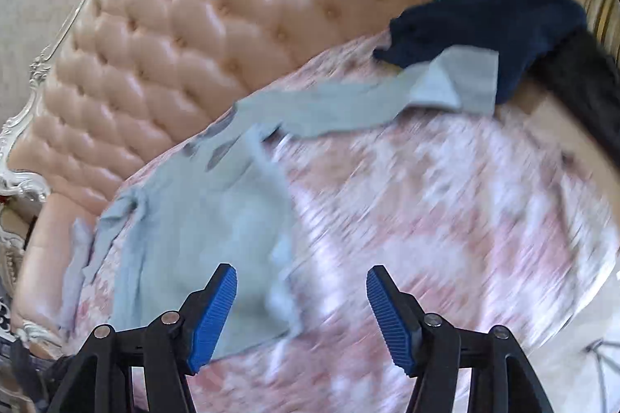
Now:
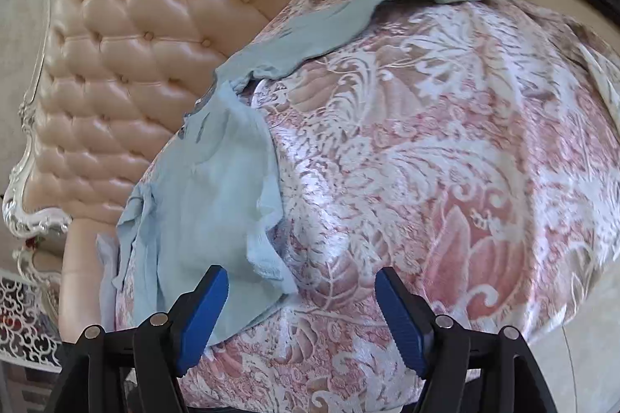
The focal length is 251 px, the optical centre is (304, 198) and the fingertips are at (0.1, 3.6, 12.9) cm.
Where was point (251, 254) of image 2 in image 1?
[267, 296]
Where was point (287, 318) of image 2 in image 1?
[280, 351]
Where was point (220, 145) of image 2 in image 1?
[236, 183]
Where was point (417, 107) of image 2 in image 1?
[417, 209]
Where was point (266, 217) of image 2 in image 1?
[283, 271]
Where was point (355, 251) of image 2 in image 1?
[348, 309]
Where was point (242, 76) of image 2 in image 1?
[271, 125]
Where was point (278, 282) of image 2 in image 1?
[281, 321]
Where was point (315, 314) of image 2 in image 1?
[305, 351]
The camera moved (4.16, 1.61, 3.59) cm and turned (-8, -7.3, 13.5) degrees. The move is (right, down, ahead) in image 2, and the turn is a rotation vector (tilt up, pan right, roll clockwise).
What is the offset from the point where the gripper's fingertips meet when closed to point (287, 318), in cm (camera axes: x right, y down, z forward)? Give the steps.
Match in image 1: (280, 351)
Lens distortion: noticeable, but triangulation still works here
With the camera's turn undone = (280, 351) rotated by (8, 7.3, -13.5) degrees = (342, 305)
Shift in x = 342 - 287 = 55 px
Pixels from centre = 342 - 304 = 38 px
Depth = (focal length × move right - pixels from centre × move ahead) / shift = (251 × 4.16 - 38 × 3.59) / 55 = (1044.16 - 136.42) / 55 = 907.74 / 55 = 16.5 cm
Right of the camera ≈ -1.1 cm
Down from the camera ≈ 8.6 cm
Offset = (right, down, depth) - fingertips = (-1.1, 8.6, 16.5) - (0.1, 3.6, 12.9) = (-1.2, 5.0, 3.6) cm
If I closed now, would that point be between the fingertips? no
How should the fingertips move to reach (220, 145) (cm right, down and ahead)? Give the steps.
Match in image 1: (236, 183)
Lens distortion: small
With the camera's turn undone = (236, 183) rotated by (8, 7.3, -13.5) degrees = (263, 161)
Shift in x = 263 - 220 = 43 px
Pixels from centre = 263 - 304 = -41 px
Depth = (focal length × move right - pixels from centre × move ahead) / shift = (251 × 4.16 - (-41) × 3.59) / 43 = (1044.16 - (-147.19)) / 43 = 1191.35 / 43 = 27.7 cm
Right of the camera ≈ -9.8 cm
Down from the camera ≈ -6.2 cm
Offset = (right, down, depth) - fingertips = (-9.8, -6.2, 27.7) - (0.1, 3.6, 12.9) = (-9.9, -9.8, 14.8) cm
If I closed now, would that point be between the fingertips? no
